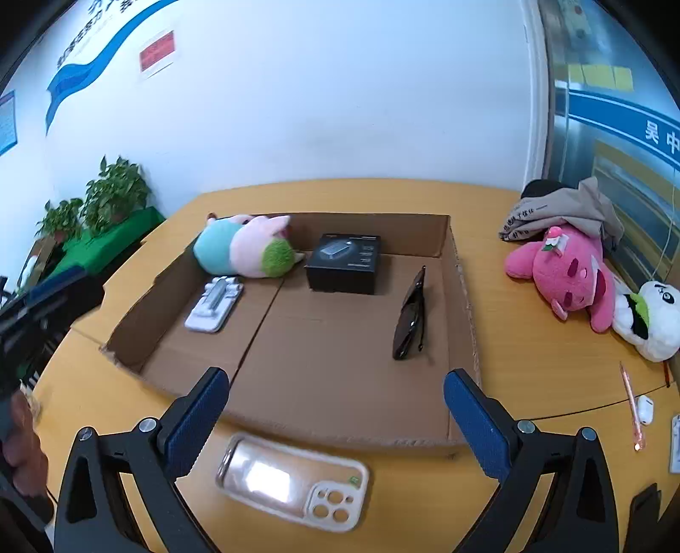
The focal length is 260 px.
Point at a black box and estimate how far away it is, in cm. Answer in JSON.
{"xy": [343, 263], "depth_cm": 36.9}
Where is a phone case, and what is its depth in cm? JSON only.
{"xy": [310, 488], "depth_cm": 19.7}
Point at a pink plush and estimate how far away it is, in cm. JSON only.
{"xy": [551, 262], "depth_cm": 29.3}
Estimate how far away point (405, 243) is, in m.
0.433
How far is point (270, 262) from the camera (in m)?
0.380
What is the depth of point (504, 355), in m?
0.280
